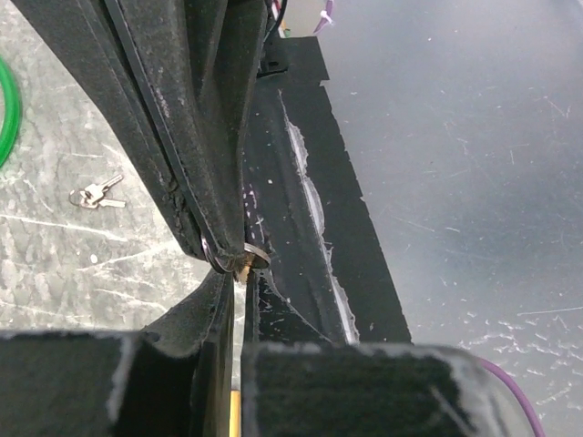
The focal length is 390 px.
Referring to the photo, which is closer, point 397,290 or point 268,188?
point 397,290

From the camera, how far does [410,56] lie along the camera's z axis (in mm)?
478

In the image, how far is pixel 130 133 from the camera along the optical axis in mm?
81

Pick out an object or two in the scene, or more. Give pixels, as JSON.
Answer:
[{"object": "green cable lock", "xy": [5, 141]}, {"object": "small brass key", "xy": [244, 271]}]

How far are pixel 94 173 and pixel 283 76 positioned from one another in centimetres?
22.7

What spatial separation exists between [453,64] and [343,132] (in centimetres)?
17.7

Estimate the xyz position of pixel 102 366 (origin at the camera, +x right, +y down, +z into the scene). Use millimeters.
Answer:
(-16, 12, 31)

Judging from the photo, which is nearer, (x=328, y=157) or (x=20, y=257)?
(x=20, y=257)

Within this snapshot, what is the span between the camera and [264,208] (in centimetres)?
38.0

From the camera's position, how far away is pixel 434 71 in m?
0.474

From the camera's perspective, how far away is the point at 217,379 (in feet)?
0.193

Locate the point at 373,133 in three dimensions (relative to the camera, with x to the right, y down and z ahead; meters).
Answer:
(0.086, -0.091, 0.427)

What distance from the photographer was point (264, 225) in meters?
0.373

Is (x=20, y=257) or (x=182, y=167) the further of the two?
(x=20, y=257)

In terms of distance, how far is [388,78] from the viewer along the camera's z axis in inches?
18.11

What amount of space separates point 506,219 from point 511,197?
0.028 meters

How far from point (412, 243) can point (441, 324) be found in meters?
0.077

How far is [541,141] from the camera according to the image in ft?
1.494
